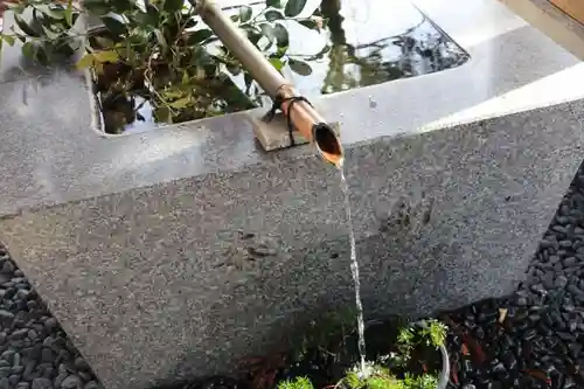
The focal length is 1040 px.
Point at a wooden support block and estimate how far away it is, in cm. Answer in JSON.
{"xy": [279, 132], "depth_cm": 144.8}
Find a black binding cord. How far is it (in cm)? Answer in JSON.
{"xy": [287, 115], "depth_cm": 142.8}
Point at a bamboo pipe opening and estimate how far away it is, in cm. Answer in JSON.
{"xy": [327, 144], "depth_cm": 139.6}
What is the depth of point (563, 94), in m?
1.521
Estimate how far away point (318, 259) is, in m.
1.602
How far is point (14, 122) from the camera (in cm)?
153.5
